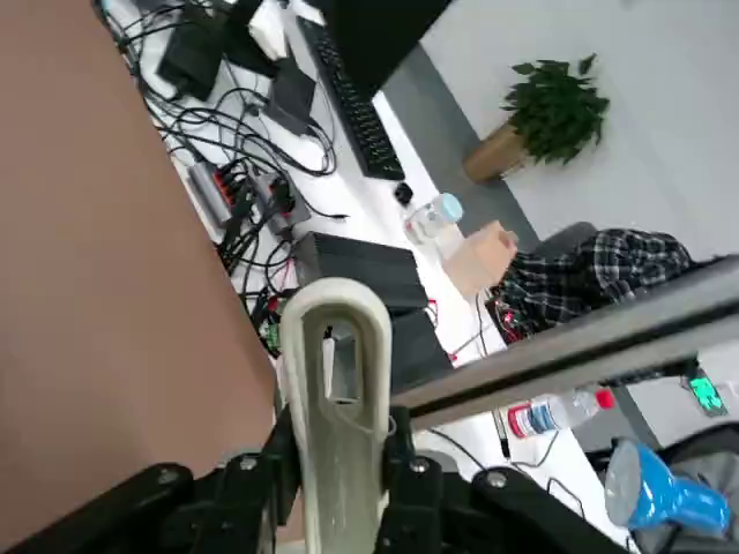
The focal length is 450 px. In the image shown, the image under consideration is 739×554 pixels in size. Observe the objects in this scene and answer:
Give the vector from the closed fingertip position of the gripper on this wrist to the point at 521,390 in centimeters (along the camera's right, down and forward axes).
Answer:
(12.3, 3.2, 18.7)

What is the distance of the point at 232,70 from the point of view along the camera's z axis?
31.78 inches

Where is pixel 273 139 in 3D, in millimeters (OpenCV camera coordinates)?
(-177, -260, 804)

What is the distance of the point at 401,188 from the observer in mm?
1010

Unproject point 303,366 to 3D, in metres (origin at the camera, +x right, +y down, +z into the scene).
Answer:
(-0.019, 0.023, 0.125)

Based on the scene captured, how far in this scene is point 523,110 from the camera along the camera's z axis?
2864 mm

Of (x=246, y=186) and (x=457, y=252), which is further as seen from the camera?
(x=457, y=252)

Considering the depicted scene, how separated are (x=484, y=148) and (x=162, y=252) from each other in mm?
2884

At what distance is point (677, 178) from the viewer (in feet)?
8.76

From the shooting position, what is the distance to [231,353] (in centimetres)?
56.2

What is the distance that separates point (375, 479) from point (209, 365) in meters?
0.45

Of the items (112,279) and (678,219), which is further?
(678,219)

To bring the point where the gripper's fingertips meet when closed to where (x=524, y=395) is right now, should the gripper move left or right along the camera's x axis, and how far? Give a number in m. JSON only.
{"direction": "right", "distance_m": 0.126}

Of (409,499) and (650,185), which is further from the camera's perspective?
(650,185)

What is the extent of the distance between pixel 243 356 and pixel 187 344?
0.07 m

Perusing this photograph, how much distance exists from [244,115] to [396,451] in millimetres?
774

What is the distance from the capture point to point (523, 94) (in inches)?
112.53

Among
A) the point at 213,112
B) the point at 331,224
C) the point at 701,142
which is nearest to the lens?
the point at 213,112

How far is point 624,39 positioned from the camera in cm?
265.2

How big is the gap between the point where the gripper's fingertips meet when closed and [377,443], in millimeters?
24

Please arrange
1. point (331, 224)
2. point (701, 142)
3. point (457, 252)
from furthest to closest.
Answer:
point (701, 142), point (457, 252), point (331, 224)

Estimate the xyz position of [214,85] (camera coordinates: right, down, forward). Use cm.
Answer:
(-25.6, -32.2, 72.5)

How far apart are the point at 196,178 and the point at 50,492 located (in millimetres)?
413

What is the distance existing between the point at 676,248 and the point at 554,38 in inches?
80.98

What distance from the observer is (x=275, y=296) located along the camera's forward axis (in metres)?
0.65

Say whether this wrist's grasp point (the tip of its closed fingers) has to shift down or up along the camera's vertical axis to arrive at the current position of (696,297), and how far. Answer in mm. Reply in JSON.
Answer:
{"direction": "up", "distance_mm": 42}

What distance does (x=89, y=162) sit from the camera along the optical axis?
54.3cm
